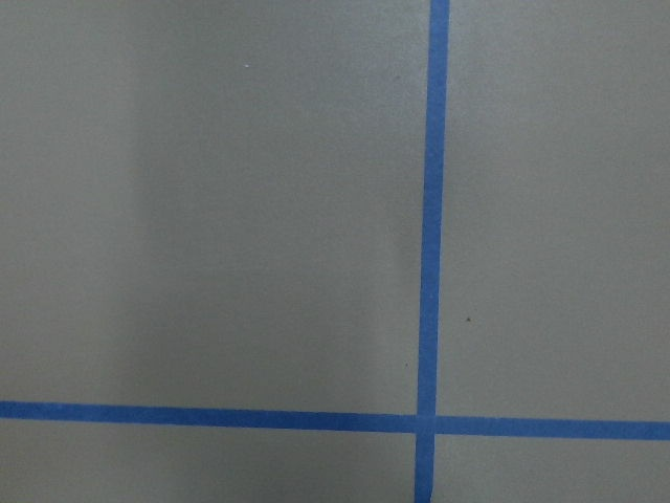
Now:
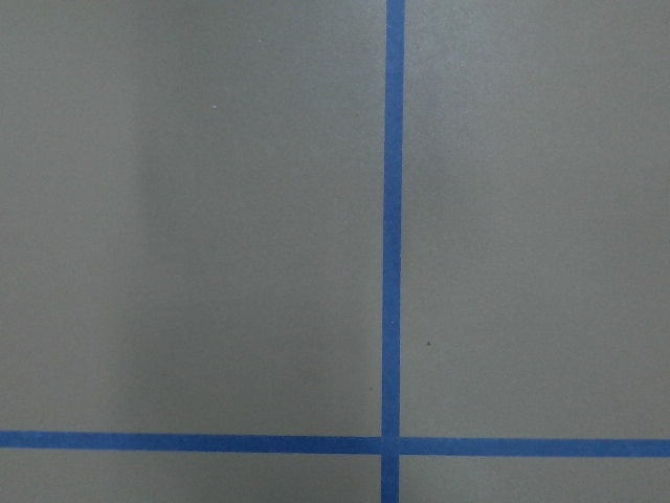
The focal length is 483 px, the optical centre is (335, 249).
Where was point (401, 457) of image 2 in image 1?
[436, 436]
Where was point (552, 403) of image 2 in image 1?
[595, 384]
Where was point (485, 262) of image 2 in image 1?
[530, 235]
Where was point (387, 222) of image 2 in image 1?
[428, 192]
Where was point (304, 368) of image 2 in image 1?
[337, 342]
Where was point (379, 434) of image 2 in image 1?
[414, 412]
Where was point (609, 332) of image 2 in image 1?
[658, 311]
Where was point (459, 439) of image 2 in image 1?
[497, 419]
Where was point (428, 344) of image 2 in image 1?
[468, 320]
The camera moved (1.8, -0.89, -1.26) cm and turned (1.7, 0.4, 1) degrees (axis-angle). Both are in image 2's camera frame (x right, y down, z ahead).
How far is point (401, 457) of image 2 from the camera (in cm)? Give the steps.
Match in image 1: (436, 436)
Lens distortion: small
With the camera's turn undone = (436, 436) rotated by (-1.7, -0.4, -1) degrees = (437, 451)
Parallax in x = 437 − 401 = 36 px
Pixels from centre = 437 − 335 = 102 px
Depth = (focal length × move right − pixels from centre × move ahead) ÷ parallax = (483 × 1.8 − 102 × (-1.26)) ÷ 36 = (869.4 − (-128.52)) ÷ 36 = 997.92 ÷ 36 = 27.7 cm
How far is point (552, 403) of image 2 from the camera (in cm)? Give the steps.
Match in image 1: (595, 384)
Lens distortion: small
With the camera's turn undone = (595, 384) rotated by (-1.7, -0.4, -1) degrees = (595, 394)
Parallax in x = 595 − 552 = 43 px
Pixels from centre = 595 − 335 = 260 px
Depth = (focal length × move right − pixels from centre × move ahead) ÷ parallax = (483 × 1.8 − 260 × (-1.26)) ÷ 43 = (869.4 − (-327.6)) ÷ 43 = 1197 ÷ 43 = 27.8 cm
